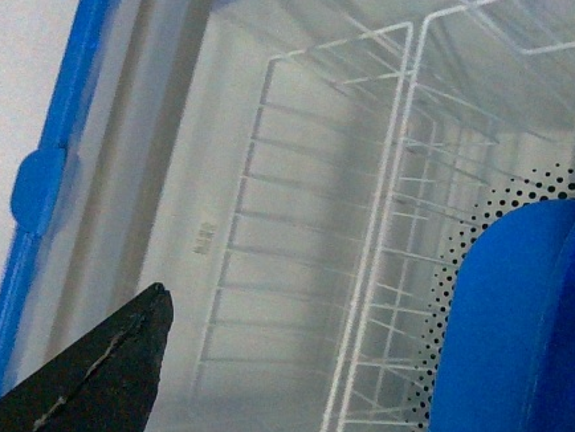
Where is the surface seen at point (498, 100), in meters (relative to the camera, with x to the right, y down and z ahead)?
(0.187, -0.103, 0.451)

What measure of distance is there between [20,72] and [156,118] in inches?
13.09

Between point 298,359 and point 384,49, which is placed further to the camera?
point 298,359

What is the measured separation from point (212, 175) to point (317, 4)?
212mm

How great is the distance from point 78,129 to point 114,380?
0.439 meters

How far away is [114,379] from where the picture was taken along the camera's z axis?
0.270 ft

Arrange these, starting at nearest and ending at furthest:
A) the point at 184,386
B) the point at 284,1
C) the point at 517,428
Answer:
the point at 517,428 → the point at 284,1 → the point at 184,386

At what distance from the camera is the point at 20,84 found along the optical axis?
0.507m

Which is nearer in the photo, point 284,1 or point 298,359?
point 284,1

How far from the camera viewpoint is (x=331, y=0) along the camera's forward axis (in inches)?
15.61

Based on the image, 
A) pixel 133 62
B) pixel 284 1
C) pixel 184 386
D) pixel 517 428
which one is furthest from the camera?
pixel 184 386

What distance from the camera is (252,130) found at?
56.8cm

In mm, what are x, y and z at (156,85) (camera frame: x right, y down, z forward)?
(-61, -61, 251)

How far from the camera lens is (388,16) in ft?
1.270

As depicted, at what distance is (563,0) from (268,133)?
1.128ft

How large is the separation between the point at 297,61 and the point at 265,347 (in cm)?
31.5

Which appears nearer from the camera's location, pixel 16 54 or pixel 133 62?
pixel 133 62

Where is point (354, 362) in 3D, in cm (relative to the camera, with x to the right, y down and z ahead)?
(4.5, 9.8, 35.6)

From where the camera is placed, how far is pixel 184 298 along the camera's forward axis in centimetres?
54.8

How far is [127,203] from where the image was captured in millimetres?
251

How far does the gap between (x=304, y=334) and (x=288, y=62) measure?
309mm

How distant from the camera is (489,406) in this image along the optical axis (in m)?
0.104

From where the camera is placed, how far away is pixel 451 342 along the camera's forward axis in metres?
0.117
